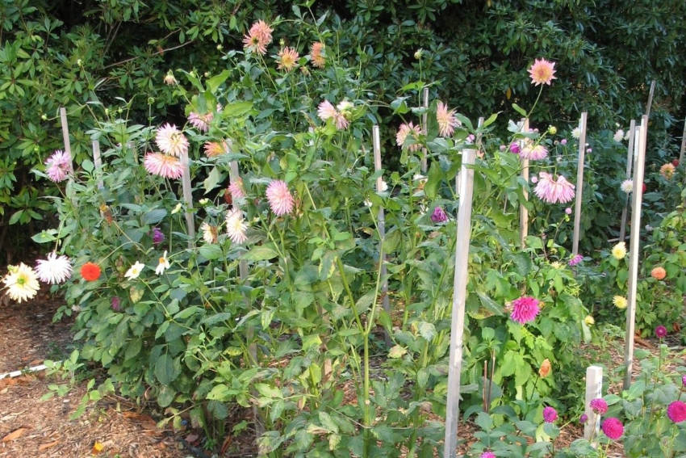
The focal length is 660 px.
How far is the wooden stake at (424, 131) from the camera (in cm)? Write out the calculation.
Opposite edges: (425, 87), (424, 174)
True span ≈ 37.0 cm
Apparent span = √((425 − 424)² + (174 − 87)²) = 87 px
Distance from the camera = focal length × true span ÷ apparent span = 660 × 37.0 ÷ 87 = 280.7 cm
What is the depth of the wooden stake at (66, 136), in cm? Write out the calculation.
Opposite edges: (63, 107), (70, 160)
True span ≈ 25.0 cm
Apparent span = √((70 − 63)² + (160 − 107)²) = 53 px
Distance from the camera = focal length × true span ÷ apparent span = 660 × 25.0 ÷ 53 = 311.3 cm
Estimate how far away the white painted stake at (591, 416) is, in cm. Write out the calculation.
Opposite edges: (594, 365), (591, 440)
True span ≈ 20.3 cm
Apparent span = √((594 − 591)² + (440 − 365)²) = 75 px
Distance from the camera = focal length × true span ÷ apparent span = 660 × 20.3 ÷ 75 = 178.6 cm
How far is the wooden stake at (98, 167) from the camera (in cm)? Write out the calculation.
Opposite edges: (94, 139), (101, 189)
True span ≈ 21.2 cm
Apparent span = √((101 − 94)² + (189 − 139)²) = 50 px
Distance from the camera = focal length × true span ÷ apparent span = 660 × 21.2 ÷ 50 = 279.8 cm
